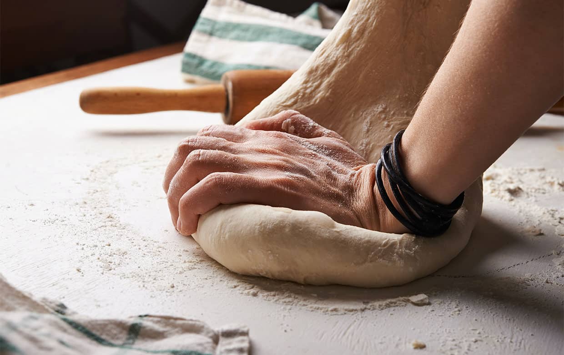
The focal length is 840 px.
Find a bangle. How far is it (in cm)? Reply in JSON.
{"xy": [410, 198], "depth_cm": 53.9}
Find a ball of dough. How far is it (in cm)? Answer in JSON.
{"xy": [328, 245], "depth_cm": 52.5}
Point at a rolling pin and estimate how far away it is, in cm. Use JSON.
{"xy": [194, 98], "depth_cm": 88.5}
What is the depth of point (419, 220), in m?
0.544
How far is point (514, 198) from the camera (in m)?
0.695
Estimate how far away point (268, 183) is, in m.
0.550
